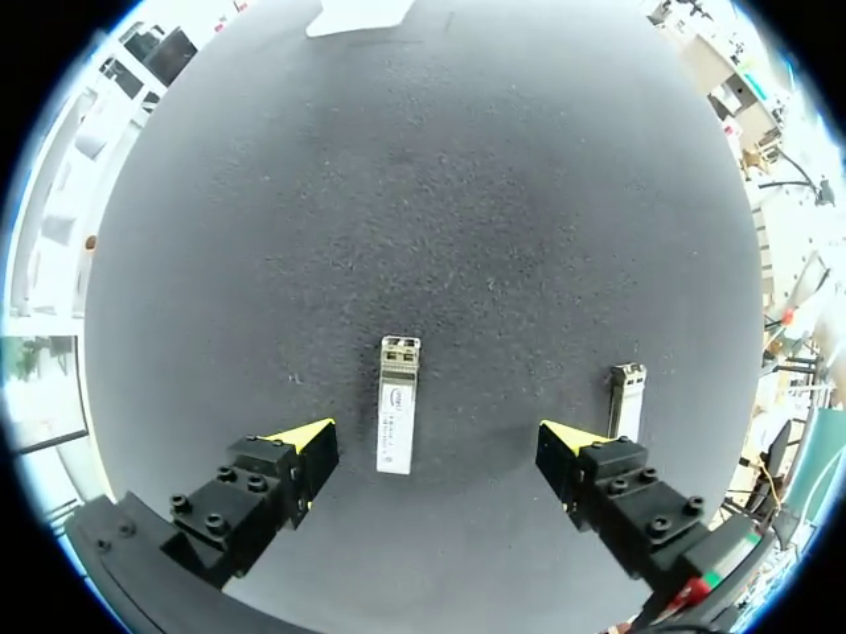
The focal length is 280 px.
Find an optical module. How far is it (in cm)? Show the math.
Pixel: (398, 403)
Opposite edges: (379, 403), (416, 406)
Size in the image = sqrt((416 - 379)^2 + (406 - 403)^2) = 37 px
True size: about 1.4 cm
Depth = focal length * true size / size in the image = 280 * 1.4 / 37 = 10.6 cm
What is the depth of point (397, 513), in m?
0.101
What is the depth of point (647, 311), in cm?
10.8
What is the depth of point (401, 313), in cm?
10.6
